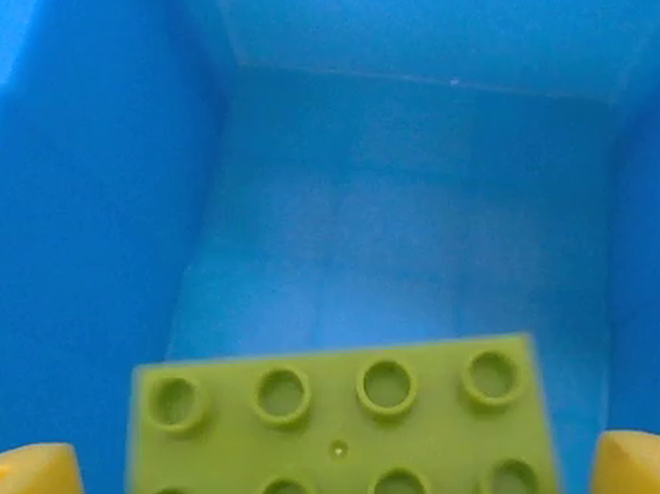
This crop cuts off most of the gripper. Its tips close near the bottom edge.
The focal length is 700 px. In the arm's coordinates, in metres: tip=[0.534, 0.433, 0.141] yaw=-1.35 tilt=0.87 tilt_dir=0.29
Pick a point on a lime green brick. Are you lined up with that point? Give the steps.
Lime green brick: pixel (336, 457)
Spot straight below the gripper: (338, 472)
Error right in the picture: about -0.001 m
Error up in the picture: about 0.002 m
Picture right, in the arm's axes = (cos(yaw), sin(yaw)) = (cos(-1.35), sin(-1.35)) = (0.219, -0.976)
Picture up, in the arm's axes = (-sin(yaw), cos(yaw)) = (0.976, 0.219)
Move = error right * picture right + error up * picture up = -0.001 * (0.219, -0.976) + 0.002 * (0.976, 0.219) = (0.002, 0.001) m
Goal = tip + move = (0.534, 0.433) + (0.002, 0.001) = (0.536, 0.434) m
Distance to move = sqrt(0.002^2 + 0.001^2) = 0.002 m
Lined up (within 0.02 m)? 0.002 < 0.02, so yes
